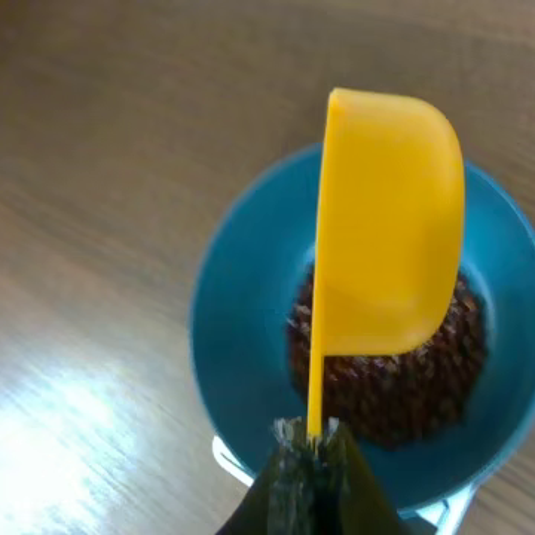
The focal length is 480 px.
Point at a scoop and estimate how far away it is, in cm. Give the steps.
Pixel: (391, 198)
Edge pixels: (317, 263), (457, 271)
Span in the image = sqrt((457 - 317)^2 + (271 - 263)^2) = 140 px
True span: about 3.2 cm
Depth = focal length * true span / span in the image = 480 * 3.2 / 140 = 11.0 cm
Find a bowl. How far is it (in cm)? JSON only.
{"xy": [259, 257], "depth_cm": 27.3}
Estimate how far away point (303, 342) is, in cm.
28.1
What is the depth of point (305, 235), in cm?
28.5
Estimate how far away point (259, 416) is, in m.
0.248
